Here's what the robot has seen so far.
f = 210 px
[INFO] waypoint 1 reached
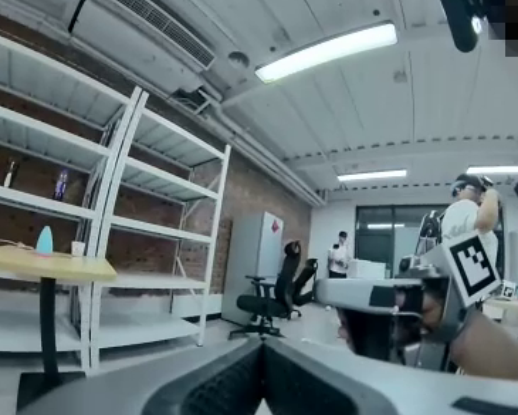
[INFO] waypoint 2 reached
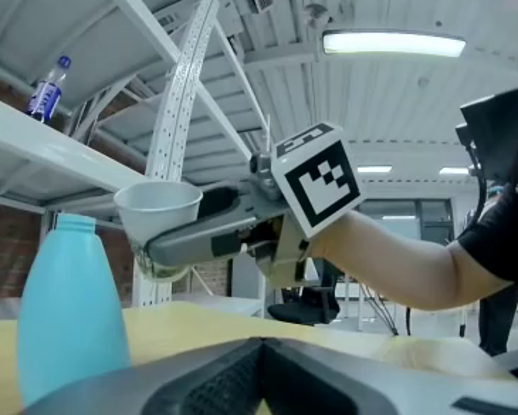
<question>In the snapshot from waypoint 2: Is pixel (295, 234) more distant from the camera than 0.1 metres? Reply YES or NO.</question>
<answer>YES</answer>
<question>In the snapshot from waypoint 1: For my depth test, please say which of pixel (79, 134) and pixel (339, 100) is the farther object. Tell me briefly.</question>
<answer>Between pixel (79, 134) and pixel (339, 100), the object deeper in the scene is pixel (339, 100).</answer>
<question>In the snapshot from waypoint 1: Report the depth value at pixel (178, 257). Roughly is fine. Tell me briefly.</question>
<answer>Looking through the camera, pixel (178, 257) is about 2.1 metres away.</answer>
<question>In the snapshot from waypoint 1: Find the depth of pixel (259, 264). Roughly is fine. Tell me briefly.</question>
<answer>From the lens, pixel (259, 264) is about 2.5 metres away.</answer>
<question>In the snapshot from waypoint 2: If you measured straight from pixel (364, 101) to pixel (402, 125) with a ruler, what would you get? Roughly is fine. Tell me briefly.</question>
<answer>The direct distance between pixel (364, 101) and pixel (402, 125) works out to 0.8 metres.</answer>
